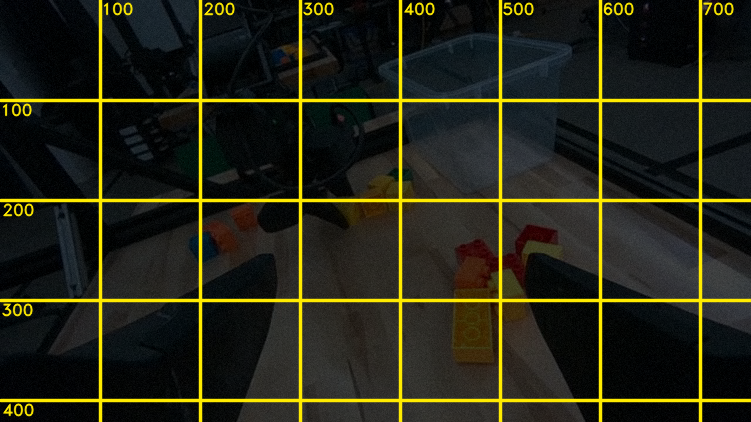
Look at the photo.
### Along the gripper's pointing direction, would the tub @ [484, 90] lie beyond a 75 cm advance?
no

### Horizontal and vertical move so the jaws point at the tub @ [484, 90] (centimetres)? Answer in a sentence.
Shift it 11 cm right and 3 cm up.

